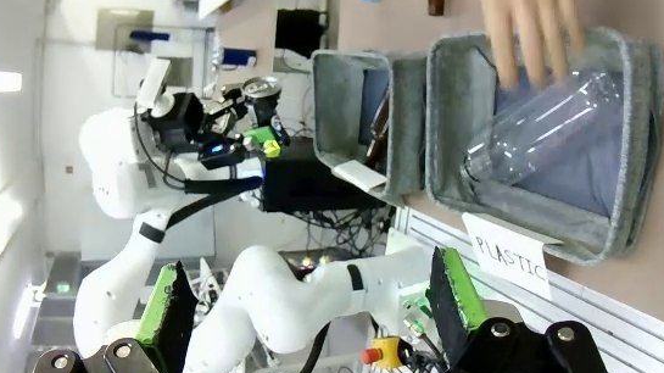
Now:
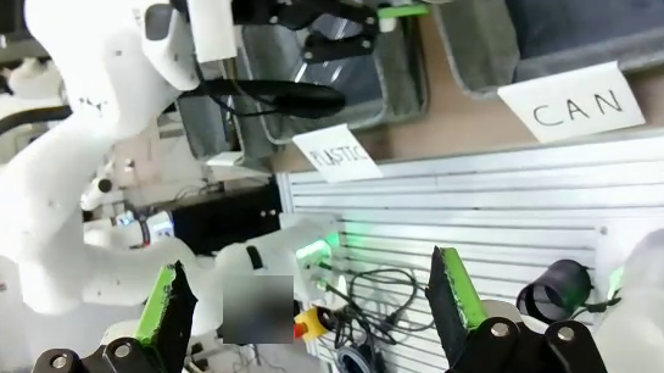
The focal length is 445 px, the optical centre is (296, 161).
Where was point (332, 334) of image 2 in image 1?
[406, 370]
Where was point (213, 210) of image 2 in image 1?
[309, 173]
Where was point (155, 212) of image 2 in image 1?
[249, 157]
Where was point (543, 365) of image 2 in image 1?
on the gripper
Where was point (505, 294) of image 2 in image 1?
out of view
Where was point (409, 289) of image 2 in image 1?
hidden
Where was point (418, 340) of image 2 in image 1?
out of view
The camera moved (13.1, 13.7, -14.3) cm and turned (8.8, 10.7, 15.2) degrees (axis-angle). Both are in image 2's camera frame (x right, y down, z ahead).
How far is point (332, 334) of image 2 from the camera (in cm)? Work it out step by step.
Same point in image 1: (406, 370)
Lens distortion: too large to triangulate
Estimated depth ≈ 105.1 cm
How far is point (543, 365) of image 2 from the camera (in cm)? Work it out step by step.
Same point in image 1: it moves with the camera, so can't triangulate
Estimated depth ≈ 9.0 cm
